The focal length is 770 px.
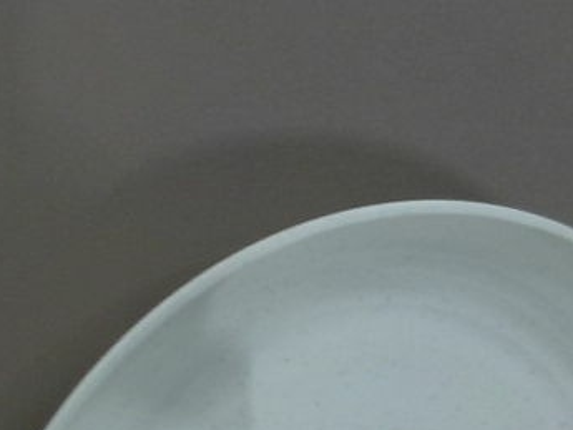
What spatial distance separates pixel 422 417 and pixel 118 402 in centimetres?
7.6

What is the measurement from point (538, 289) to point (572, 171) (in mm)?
39

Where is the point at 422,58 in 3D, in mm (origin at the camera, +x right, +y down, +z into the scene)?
(33, -38, 192)

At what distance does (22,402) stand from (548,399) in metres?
0.129

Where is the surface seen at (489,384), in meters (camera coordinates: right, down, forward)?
(0.049, 0.042, 0.199)

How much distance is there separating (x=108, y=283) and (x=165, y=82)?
0.155ft

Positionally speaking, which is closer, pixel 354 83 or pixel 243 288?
pixel 243 288

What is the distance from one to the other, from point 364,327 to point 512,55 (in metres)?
0.079

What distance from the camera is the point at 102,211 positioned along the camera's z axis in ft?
0.556

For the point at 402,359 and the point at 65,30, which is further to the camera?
the point at 402,359

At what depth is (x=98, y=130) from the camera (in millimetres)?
167

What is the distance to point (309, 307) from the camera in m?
0.176

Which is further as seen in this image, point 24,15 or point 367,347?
point 367,347

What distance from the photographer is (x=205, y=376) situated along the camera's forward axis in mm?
170

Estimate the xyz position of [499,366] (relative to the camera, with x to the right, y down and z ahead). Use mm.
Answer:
(52, 37, 199)

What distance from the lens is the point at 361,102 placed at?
0.188 m

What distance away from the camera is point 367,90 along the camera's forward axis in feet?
0.619

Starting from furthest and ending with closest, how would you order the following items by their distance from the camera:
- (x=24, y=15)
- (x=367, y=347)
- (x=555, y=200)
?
(x=555, y=200) → (x=367, y=347) → (x=24, y=15)

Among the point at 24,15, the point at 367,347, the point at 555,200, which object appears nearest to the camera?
the point at 24,15

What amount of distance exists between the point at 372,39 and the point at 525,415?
0.102 meters

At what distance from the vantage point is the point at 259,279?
166mm

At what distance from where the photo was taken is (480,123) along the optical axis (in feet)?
0.656

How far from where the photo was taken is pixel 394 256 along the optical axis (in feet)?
0.580
